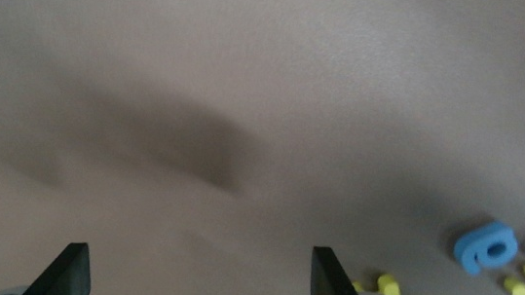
The distance separating the blue letter at (486, 246) from the fingertips is 18 cm.
